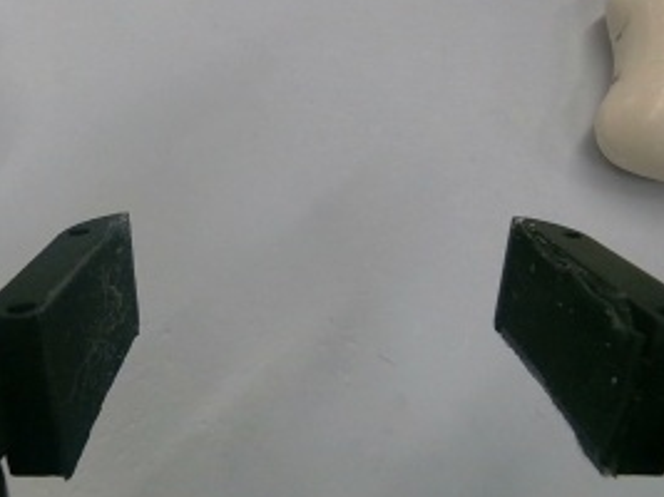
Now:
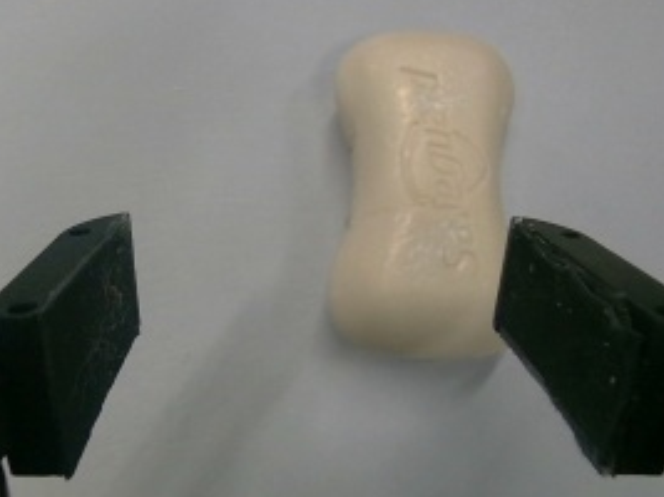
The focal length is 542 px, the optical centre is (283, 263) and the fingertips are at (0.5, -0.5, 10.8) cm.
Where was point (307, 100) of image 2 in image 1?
[570, 16]
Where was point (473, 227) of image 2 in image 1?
out of view
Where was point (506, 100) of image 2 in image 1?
out of view
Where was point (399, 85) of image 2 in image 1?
out of view
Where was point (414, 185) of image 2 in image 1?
out of view
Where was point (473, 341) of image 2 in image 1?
out of view
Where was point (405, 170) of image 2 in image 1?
out of view
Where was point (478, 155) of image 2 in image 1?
out of view
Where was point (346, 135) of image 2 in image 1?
[614, 28]
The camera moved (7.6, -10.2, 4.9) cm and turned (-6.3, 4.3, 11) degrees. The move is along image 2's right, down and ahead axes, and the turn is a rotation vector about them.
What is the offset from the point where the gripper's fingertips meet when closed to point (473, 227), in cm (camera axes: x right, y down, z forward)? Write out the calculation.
In image 1: out of view, so can't triangulate
Depth ≈ 13.9 cm
Right of the camera = (x − centre x) × depth ÷ focal length = (473 − 283) × 13.9 ÷ 542 = 4.9 cm
Down from the camera = (y − centre y) × depth ÷ focal length = (227 − 263) × 13.9 ÷ 542 = -0.9 cm
From the fingertips = (right, down, depth) − fingertips = (4.9, -0.9, 13.9) − (0.5, -0.5, 10.8) = (4.4, -0.4, 3.1) cm
Between the fingers? no
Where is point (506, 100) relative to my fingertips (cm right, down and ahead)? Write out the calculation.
In image 1: out of view, so can't triangulate
Depth ≈ 15.6 cm
Right of the camera = (x − centre x) × depth ÷ focal length = (506 − 283) × 15.6 ÷ 542 = 6.4 cm
Down from the camera = (y − centre y) × depth ÷ focal length = (100 − 263) × 15.6 ÷ 542 = -4.7 cm
From the fingertips = (right, down, depth) − fingertips = (6.4, -4.7, 15.6) − (0.5, -0.5, 10.8) = (5.9, -4.2, 4.8) cm
Between the fingers? no
